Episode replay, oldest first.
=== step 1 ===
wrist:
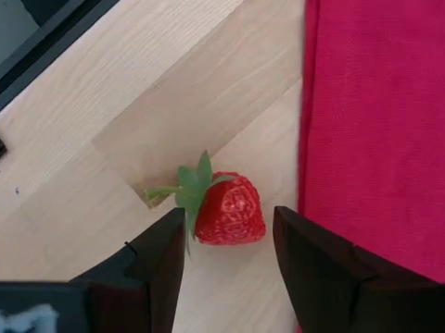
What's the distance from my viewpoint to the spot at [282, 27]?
14.4 centimetres.

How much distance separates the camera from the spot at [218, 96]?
14.4 centimetres.

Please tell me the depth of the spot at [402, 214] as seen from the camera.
13.7 centimetres.

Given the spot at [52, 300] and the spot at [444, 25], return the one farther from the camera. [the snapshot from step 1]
The spot at [444, 25].

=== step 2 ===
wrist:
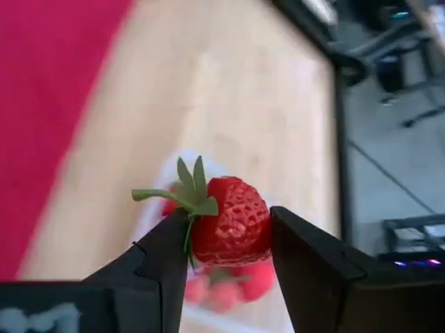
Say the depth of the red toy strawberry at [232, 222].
9.3 centimetres.

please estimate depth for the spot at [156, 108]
30.2 centimetres.

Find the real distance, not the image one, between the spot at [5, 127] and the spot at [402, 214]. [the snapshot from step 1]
19.5 centimetres.

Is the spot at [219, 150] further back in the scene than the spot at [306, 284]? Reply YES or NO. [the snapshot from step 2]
YES.

